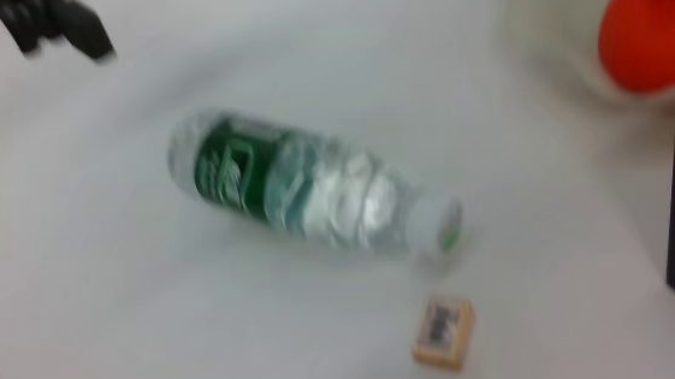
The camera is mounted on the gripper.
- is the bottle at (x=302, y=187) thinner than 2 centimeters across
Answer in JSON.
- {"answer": false}
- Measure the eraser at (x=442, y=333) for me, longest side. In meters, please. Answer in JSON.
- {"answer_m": 0.034}
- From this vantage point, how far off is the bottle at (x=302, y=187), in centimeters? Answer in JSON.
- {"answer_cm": 38.4}
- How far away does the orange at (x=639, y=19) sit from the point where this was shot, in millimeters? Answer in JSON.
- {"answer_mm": 380}
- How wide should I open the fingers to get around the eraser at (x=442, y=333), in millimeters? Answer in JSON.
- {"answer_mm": 23}
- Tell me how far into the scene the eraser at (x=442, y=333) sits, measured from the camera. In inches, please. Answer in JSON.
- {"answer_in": 13.6}
